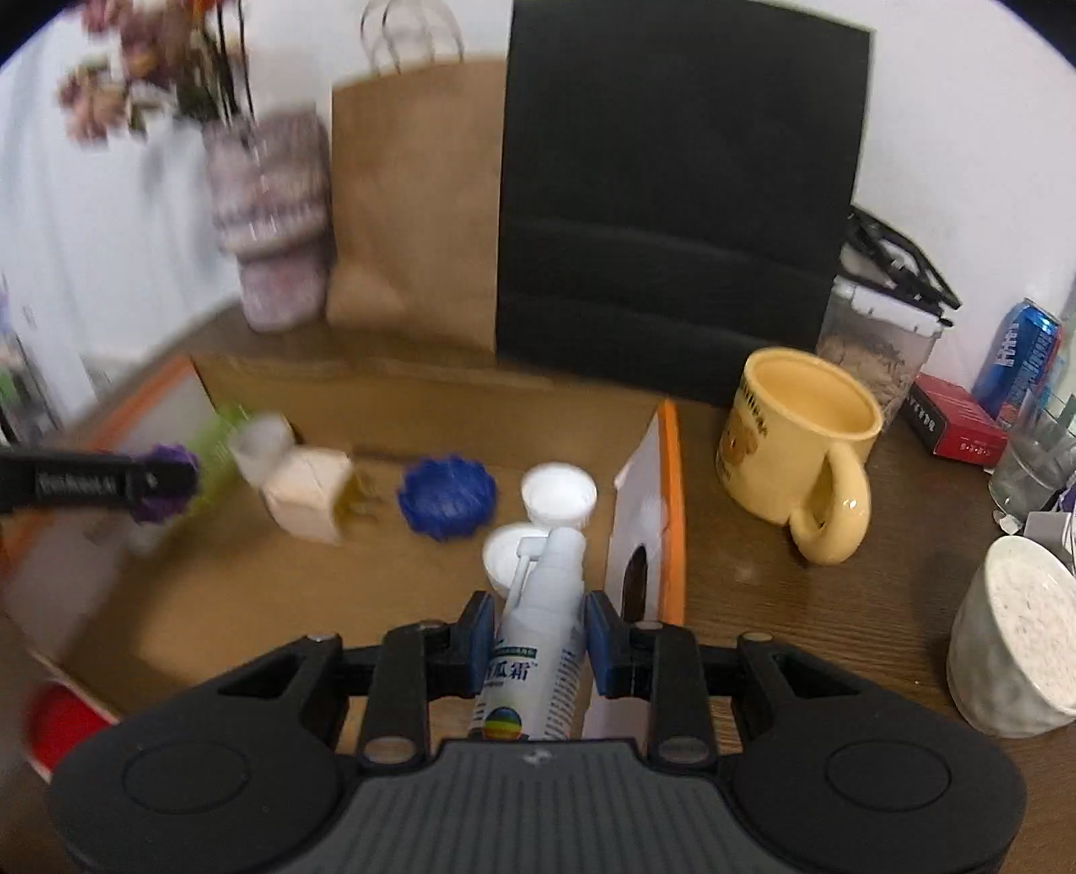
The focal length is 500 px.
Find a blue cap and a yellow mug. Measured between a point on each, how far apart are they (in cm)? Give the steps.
Blue cap: pixel (446, 496), depth ≈ 27.1 cm
Yellow mug: pixel (801, 429), depth ≈ 24.7 cm
Offset in the image plane ≈ 19.7 cm
Depth offset = 27.1 - 24.7 = 2.4 cm
Total distance = sqrt(offset in the image plane^2 + depth offset^2) = sqrt(19.7^2 + 2.4^2) = 19.8 cm
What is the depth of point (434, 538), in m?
0.271
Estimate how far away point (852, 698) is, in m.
0.060
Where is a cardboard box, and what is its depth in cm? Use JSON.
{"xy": [943, 414], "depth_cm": 33.9}
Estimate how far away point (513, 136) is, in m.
0.301
